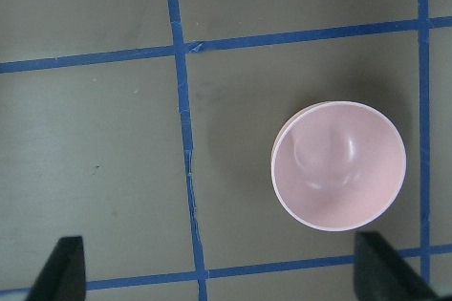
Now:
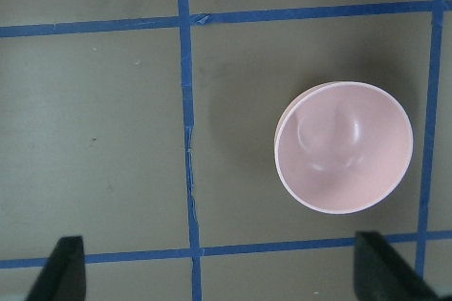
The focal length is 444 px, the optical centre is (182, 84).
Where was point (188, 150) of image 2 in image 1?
[189, 174]
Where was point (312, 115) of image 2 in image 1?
[308, 134]
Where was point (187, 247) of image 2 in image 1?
[193, 270]
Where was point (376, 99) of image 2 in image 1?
[367, 117]
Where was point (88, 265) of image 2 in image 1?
[95, 290]
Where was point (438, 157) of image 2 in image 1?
[435, 171]
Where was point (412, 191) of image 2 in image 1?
[412, 206]
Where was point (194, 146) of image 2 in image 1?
[194, 170]
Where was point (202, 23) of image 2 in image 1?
[196, 51]
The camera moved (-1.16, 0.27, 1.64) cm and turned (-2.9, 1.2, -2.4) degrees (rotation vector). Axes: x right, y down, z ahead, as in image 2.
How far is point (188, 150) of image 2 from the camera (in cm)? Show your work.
Match in image 1: (189, 174)
Lens distortion: small
With the camera's turn undone = (189, 174) rotated by (2.9, -1.2, 2.4) degrees = (176, 151)
Parallax in x = 176 − 188 = -12 px
Pixels from centre = 176 − 182 = -6 px
Depth = (focal length × move right − pixels from centre × move ahead) / parallax = (444 × (-1.16) − (-6) × 1.64) / (-12) = (-515.04 − (-9.84)) / (-12) = -505.2 / (-12) = 42.1 cm
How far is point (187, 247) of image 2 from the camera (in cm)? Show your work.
Match in image 1: (193, 270)
Lens distortion: small
With the camera's turn undone = (193, 270) rotated by (2.9, -1.2, 2.4) degrees = (176, 244)
Parallax in x = 176 − 187 = -11 px
Pixels from centre = 176 − 182 = -6 px
Depth = (focal length × move right − pixels from centre × move ahead) / parallax = (444 × (-1.16) − (-6) × 1.64) / (-11) = (-515.04 − (-9.84)) / (-11) = -505.2 / (-11) = 45.9 cm
